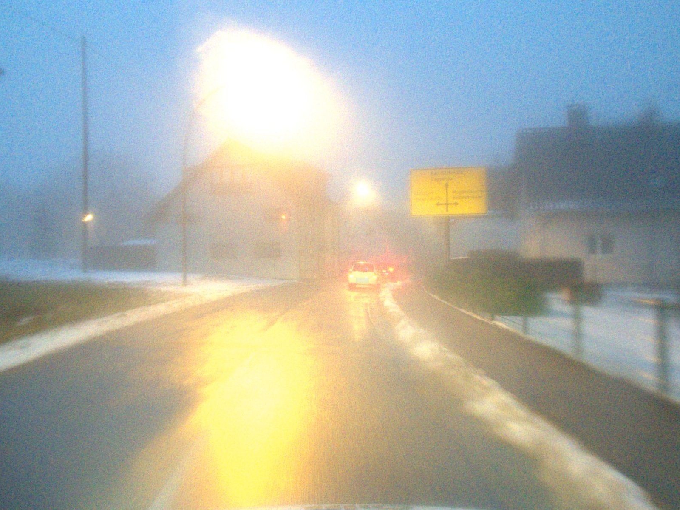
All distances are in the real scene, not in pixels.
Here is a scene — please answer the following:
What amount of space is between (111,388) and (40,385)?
0.83m

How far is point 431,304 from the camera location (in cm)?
2529

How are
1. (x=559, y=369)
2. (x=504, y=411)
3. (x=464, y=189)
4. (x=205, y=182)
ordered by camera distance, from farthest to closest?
1. (x=205, y=182)
2. (x=464, y=189)
3. (x=559, y=369)
4. (x=504, y=411)

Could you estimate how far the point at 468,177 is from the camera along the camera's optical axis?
25.0 metres

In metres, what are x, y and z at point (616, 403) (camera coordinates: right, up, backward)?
(2.75, -1.42, -6.93)

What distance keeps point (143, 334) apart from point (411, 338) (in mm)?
5025

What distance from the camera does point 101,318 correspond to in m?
14.5

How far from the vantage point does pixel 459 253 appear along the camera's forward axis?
2518 cm

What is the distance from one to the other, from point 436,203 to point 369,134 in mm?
3480

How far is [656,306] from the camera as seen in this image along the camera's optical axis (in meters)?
7.58

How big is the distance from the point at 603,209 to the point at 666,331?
99.0 ft

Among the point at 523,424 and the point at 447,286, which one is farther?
the point at 447,286

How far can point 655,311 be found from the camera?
299 inches

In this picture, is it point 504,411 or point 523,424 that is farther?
point 504,411

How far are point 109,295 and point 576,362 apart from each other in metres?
14.6

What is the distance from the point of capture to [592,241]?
36.2m

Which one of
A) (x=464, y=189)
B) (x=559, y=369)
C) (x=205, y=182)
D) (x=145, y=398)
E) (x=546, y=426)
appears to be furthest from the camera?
(x=205, y=182)

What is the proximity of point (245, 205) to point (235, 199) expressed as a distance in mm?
876

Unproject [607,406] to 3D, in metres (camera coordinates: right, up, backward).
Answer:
(2.61, -1.41, -6.79)

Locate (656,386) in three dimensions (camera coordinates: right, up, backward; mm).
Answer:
(3466, -1379, -7622)

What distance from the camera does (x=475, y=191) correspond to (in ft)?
82.0

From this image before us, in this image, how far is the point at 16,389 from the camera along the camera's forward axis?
763 centimetres
